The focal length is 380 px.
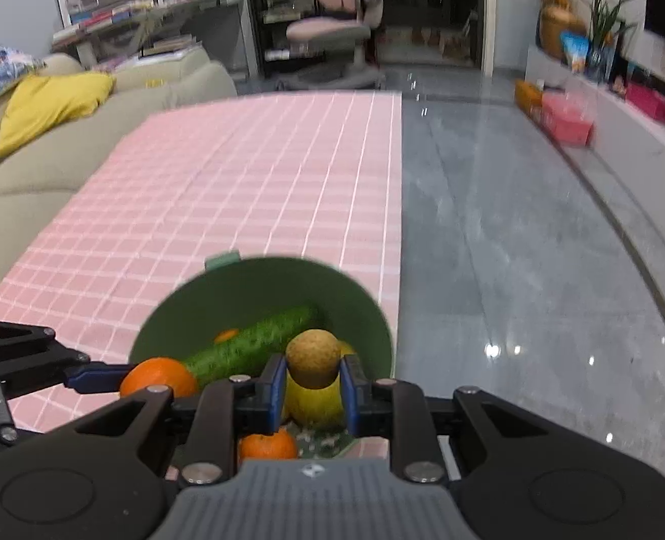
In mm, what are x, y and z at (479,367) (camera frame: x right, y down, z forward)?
(324, 211, 771)

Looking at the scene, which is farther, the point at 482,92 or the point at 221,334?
the point at 482,92

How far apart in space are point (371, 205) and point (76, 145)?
85.2 cm

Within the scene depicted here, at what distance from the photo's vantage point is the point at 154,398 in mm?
84

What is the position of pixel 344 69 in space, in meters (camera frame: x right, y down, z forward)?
(0.088, -1.261, 2.154)

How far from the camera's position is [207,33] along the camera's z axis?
7.497ft

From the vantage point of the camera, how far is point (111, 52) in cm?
150.0

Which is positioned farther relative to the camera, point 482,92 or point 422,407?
point 482,92

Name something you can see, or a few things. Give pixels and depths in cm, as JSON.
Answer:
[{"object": "round green plastic bowl", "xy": [264, 287], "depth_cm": 33.5}]

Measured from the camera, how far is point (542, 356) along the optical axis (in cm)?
76.9

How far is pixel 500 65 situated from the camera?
236.0 centimetres

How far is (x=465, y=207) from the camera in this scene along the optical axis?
1.185 m

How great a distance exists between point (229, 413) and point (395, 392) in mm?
44

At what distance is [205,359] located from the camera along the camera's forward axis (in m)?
0.254

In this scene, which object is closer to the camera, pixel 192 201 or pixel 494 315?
pixel 192 201

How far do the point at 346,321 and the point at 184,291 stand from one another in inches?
5.50

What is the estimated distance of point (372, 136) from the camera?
676 millimetres

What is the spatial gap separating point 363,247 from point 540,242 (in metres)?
0.845
